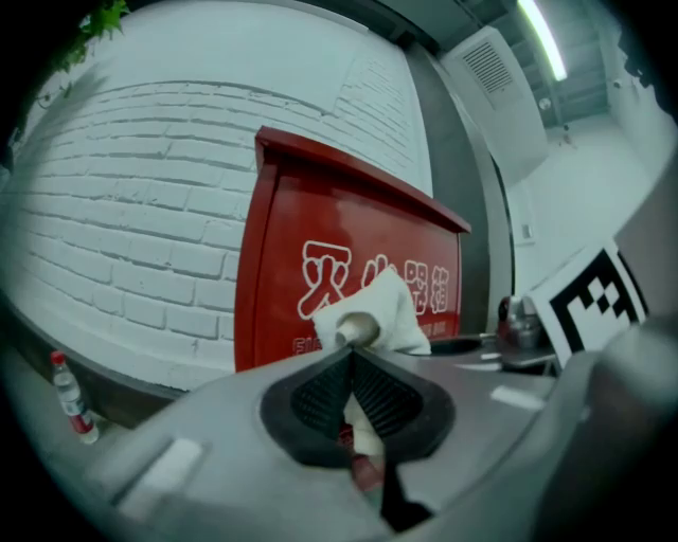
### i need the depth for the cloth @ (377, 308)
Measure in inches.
4.4 inches

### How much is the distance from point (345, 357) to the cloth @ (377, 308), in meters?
0.040 meters

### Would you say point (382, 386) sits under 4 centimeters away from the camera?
no

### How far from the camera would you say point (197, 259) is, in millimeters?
262 millimeters

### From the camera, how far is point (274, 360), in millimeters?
115 millimeters

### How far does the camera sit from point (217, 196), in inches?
11.0 inches

